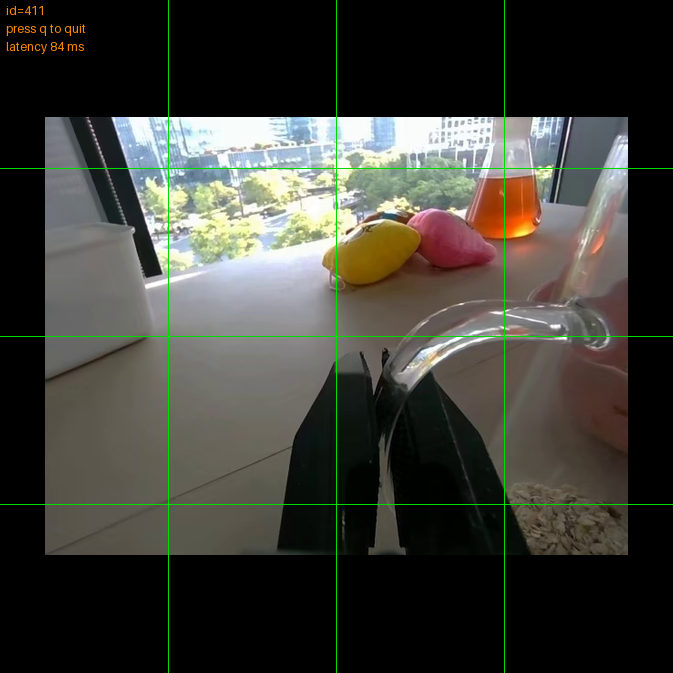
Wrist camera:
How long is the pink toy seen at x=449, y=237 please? Best guess, 91 mm.
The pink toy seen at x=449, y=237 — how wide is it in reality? I'd say 58 mm.
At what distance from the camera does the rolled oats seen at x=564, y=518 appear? Estimated at 151 mm.
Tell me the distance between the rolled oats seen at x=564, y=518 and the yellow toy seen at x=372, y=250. ~304 mm
